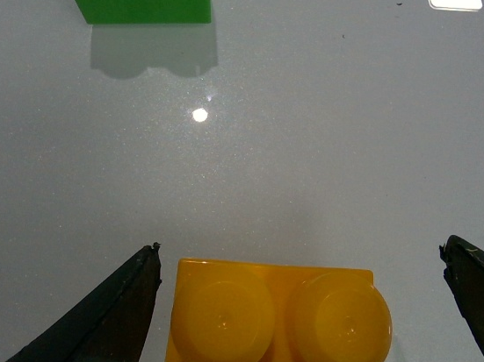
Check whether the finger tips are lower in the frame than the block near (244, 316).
No.
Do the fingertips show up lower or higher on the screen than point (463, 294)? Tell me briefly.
In the image, the fingertips appear higher than point (463, 294).
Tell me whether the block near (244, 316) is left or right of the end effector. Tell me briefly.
Left, as far as I can tell.
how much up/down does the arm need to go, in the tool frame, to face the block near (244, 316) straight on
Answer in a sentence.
The block near (244, 316) is 0.7 centimeters down.
